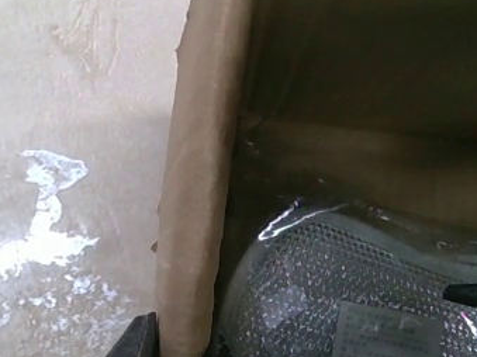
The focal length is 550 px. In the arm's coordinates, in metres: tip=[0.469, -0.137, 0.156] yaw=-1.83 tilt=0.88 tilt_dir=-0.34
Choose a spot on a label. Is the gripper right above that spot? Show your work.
Label: pixel (386, 347)
Where the gripper would land: (181, 333)
Offset right in the picture ≈ 0.084 m
Offset up in the picture ≈ -0.014 m
Picture right, in the arm's axes = (cos(yaw), sin(yaw)) = (cos(-1.83), sin(-1.83)) = (-0.256, -0.967)
Picture up, in the arm's axes = (-sin(yaw), cos(yaw)) = (0.967, -0.256)
Move = offset right × picture right + offset up × picture up = 0.084 × (-0.256, -0.967) + (-0.014) × (0.967, -0.256) = (-0.035, -0.078) m
New position = tip + move = (0.469, -0.137) + (-0.035, -0.078) = (0.434, -0.215) m
Length of the move = √((-0.035)² + (-0.078)²) = 0.085 m
Lined up (within 0.02 m)? 0.085 ≥ 0.02, so no
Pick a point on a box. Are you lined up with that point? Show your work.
Box: pixel (445, 59)
Where the gripper would land: (181, 333)
Offset right in the picture ≈ 0.095 m
Offset up in the picture ≈ 0.091 m
Picture right, in the arm's axes = (cos(yaw), sin(yaw)) = (cos(-1.83), sin(-1.83)) = (-0.256, -0.967)
Picture up, in the arm's axes = (-sin(yaw), cos(yaw)) = (0.967, -0.256)
Move = offset right × picture right + offset up × picture up = 0.095 × (-0.256, -0.967) + 0.091 × (0.967, -0.256) = (0.064, -0.115) m
New position = tip + move = (0.469, -0.137) + (0.064, -0.115) = (0.533, -0.252) m
Length of the move = √(0.064² + (-0.115)²) = 0.132 m
Lined up (within 0.02 m)? 0.132 ≥ 0.02, so no
